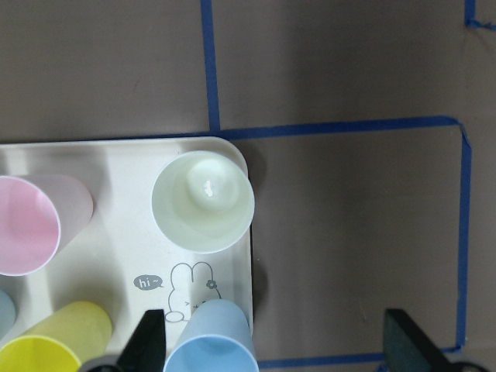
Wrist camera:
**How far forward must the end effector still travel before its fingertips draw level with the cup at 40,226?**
~16.7 centimeters

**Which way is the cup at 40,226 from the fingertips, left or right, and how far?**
Left 20.5 centimeters

